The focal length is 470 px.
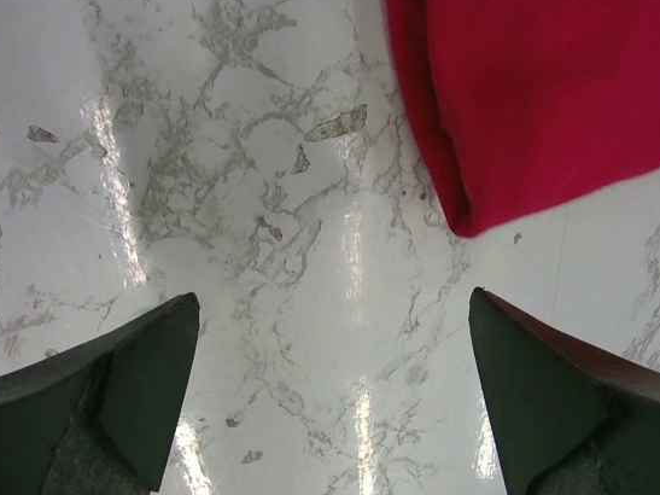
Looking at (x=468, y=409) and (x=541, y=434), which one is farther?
(x=468, y=409)

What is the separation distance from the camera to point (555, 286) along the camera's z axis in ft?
0.80

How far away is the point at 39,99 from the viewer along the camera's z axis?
0.16 metres

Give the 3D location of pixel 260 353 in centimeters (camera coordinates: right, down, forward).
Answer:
(-3.2, 4.8, 21.7)

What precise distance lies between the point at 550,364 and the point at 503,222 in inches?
4.69

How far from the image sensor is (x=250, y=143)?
0.18 metres

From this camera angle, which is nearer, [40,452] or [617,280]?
[40,452]

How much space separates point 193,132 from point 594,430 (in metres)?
0.15

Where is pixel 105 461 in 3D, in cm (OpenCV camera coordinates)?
(-4.3, 4.1, 9.1)

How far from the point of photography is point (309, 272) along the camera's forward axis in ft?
0.68

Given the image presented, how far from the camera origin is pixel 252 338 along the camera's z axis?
21.3 centimetres

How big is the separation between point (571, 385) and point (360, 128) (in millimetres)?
132

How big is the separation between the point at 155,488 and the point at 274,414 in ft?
0.39

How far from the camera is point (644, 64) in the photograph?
0.616 ft

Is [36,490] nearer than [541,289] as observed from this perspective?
Yes

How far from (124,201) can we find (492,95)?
0.14m

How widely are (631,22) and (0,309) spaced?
0.27 m

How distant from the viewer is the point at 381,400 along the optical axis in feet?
0.80

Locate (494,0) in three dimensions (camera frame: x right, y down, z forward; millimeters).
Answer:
(58, -87, 164)

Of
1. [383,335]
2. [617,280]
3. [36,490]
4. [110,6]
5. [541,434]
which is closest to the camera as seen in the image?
[36,490]

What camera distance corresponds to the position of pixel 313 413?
0.24 m

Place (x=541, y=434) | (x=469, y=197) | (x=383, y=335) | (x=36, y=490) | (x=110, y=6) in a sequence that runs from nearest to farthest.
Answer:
1. (x=36, y=490)
2. (x=541, y=434)
3. (x=110, y=6)
4. (x=469, y=197)
5. (x=383, y=335)

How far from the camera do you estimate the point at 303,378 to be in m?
0.23
